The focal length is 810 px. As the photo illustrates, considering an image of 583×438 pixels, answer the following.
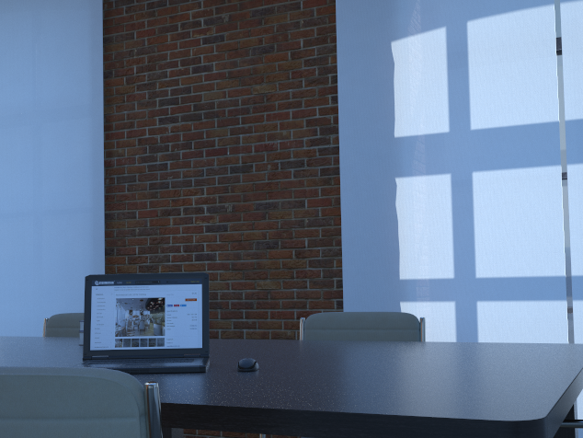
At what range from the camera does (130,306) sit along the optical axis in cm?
252

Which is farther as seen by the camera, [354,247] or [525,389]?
[354,247]

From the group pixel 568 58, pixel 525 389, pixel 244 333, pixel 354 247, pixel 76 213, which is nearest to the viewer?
pixel 525 389

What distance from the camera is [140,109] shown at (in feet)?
19.4

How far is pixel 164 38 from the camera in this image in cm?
586

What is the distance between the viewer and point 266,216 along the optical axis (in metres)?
5.44

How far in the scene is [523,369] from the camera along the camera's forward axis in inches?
86.6

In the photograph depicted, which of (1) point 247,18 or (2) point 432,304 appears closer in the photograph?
(2) point 432,304

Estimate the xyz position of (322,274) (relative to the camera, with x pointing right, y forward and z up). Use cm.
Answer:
(20, 526, -36)

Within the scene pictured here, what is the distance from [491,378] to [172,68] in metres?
4.30

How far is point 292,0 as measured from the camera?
547 cm

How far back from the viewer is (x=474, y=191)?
484 centimetres

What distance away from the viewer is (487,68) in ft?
15.9

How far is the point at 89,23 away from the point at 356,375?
4.66 metres

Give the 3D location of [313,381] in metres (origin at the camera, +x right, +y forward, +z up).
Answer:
(0.05, 1.99, -0.40)

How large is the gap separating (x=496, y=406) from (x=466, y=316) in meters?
3.31

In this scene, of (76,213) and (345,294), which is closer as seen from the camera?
(345,294)

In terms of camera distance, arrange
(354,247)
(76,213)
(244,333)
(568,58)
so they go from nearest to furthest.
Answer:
(568,58) < (354,247) < (244,333) < (76,213)

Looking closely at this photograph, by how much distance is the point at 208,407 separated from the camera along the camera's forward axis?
5.30ft

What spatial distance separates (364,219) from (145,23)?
2.24 meters

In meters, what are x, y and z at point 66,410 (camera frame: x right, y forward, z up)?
(-0.35, 1.26, -0.30)

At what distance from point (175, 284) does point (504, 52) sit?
9.90ft

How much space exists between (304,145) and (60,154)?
1958 mm
